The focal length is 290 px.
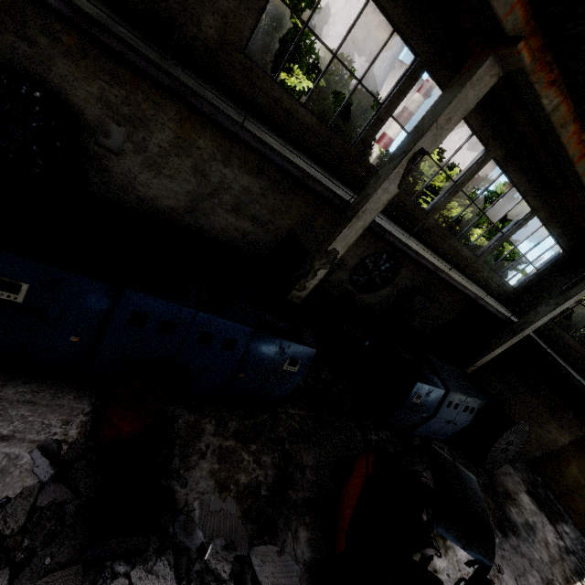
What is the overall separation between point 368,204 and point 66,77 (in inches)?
284

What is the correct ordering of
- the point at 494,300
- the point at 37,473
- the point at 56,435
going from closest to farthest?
1. the point at 37,473
2. the point at 56,435
3. the point at 494,300

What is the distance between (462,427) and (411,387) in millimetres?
3637

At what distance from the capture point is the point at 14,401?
12.8ft

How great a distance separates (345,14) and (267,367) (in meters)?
79.6

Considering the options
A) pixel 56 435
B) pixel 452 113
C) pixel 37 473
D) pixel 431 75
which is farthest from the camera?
pixel 431 75

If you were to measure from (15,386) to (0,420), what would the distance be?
1.56ft

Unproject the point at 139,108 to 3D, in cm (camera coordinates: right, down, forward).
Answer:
(-368, -443, 703)

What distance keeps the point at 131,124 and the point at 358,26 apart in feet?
244

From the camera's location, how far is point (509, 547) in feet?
26.4

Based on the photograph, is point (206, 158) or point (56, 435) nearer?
point (56, 435)

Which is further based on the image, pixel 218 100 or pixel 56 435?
pixel 218 100

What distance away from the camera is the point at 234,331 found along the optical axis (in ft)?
16.1

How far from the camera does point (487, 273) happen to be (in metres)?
13.7

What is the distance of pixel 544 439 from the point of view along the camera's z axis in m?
12.8

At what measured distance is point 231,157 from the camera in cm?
816

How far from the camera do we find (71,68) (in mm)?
6332

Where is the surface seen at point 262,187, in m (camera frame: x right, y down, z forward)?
(-0.90, -3.18, 8.89)

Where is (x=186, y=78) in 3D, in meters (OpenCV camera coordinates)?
(-1.95, -3.92, 5.36)

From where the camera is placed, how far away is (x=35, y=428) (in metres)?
3.84

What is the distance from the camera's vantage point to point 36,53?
608cm

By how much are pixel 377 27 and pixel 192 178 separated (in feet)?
248
